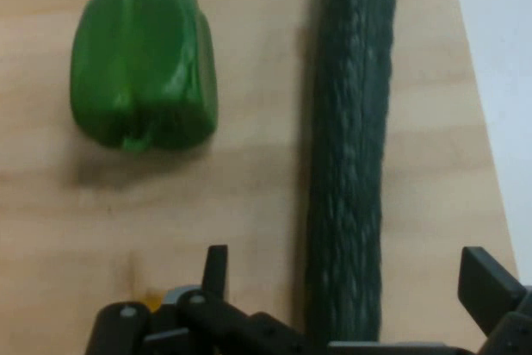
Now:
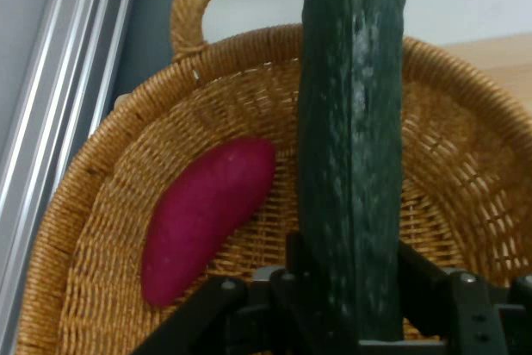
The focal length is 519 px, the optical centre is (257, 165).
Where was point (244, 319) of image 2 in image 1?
moved
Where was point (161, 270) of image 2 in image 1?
out of view
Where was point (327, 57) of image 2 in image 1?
moved
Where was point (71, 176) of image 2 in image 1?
out of view
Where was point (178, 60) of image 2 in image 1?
out of view
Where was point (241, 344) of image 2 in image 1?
moved
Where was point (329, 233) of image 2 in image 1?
moved
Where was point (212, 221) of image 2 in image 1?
out of view
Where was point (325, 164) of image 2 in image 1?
moved
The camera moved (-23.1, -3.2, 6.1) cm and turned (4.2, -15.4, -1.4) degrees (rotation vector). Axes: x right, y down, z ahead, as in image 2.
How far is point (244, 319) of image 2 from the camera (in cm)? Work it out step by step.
Same point in image 1: it moved, so can't triangulate
Estimated depth ≈ 13.3 cm
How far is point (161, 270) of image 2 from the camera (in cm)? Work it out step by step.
Same point in image 1: out of view, so can't triangulate
Estimated depth ≈ 27.8 cm
